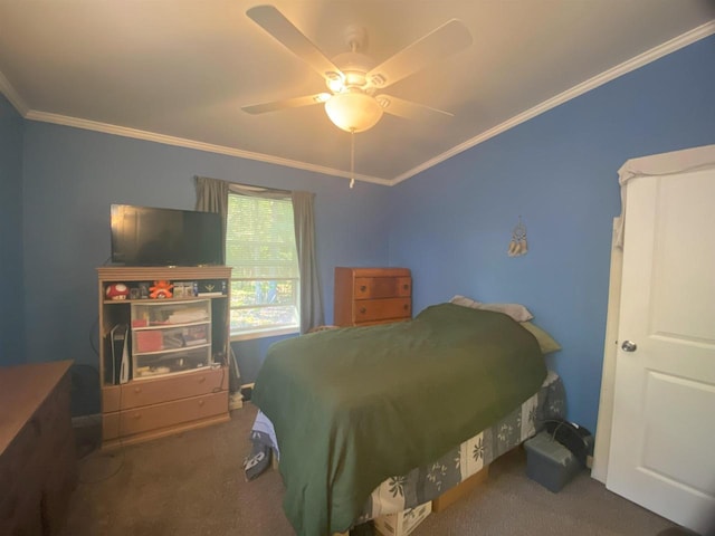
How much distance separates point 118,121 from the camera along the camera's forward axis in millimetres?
2408

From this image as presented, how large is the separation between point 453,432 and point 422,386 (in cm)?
29

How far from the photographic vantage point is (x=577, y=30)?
1.50m

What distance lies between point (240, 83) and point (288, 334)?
2487 mm

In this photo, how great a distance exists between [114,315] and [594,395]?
12.4ft

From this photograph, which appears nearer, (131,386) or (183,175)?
(131,386)

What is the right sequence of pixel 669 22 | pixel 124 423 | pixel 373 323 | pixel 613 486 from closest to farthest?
pixel 669 22, pixel 613 486, pixel 124 423, pixel 373 323

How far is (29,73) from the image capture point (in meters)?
1.80

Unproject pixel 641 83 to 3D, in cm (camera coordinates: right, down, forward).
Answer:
(174, -113, 174)

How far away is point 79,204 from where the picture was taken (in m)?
2.44

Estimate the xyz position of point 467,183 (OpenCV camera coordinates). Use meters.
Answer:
(1.12, -0.86, 2.90)

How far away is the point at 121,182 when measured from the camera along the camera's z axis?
257 centimetres

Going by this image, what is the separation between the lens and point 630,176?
173 cm

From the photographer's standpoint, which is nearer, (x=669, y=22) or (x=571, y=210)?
(x=669, y=22)

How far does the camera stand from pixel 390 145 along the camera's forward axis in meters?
2.90

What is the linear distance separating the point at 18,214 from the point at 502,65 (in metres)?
3.62

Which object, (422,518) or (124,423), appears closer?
(422,518)

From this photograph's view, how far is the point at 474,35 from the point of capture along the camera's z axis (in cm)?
152

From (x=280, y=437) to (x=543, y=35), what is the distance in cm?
256

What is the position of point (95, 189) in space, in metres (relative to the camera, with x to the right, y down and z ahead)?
(-2.29, -0.69, 2.48)

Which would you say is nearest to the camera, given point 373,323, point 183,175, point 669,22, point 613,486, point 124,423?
point 669,22

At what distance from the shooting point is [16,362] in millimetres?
2082

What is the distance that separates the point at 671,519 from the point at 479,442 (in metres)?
1.10
